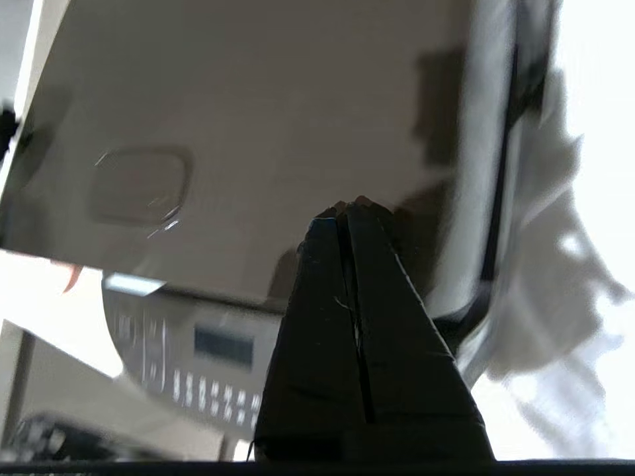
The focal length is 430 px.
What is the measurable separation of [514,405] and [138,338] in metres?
0.278

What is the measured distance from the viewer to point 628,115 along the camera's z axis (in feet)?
0.971

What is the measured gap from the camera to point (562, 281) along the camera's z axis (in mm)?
313

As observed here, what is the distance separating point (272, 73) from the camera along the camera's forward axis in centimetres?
21.3

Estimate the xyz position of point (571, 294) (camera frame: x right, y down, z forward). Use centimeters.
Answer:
(18.6, 4.1, 31.0)

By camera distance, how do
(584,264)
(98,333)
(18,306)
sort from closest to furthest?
(584,264)
(98,333)
(18,306)

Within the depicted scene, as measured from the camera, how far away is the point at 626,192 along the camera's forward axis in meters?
0.296

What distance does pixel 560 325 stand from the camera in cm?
31.3

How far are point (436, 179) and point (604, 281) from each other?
210 mm

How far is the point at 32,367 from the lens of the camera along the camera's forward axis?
28.39 inches

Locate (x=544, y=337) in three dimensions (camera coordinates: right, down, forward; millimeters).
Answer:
(170, 74, 317)

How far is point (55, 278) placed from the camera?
1.911ft

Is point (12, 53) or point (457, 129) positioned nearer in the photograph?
point (457, 129)

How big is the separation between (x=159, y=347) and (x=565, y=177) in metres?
0.304

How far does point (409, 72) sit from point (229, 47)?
102mm

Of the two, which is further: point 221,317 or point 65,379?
point 65,379

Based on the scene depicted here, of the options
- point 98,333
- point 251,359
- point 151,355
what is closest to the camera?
point 251,359

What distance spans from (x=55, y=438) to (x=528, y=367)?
540mm

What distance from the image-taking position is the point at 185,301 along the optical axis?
238mm

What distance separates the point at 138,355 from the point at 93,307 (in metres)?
0.329

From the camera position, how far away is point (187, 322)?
0.779ft

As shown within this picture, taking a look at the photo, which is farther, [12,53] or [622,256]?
[12,53]

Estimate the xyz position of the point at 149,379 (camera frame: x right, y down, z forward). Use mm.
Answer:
(-105, 89, 262)
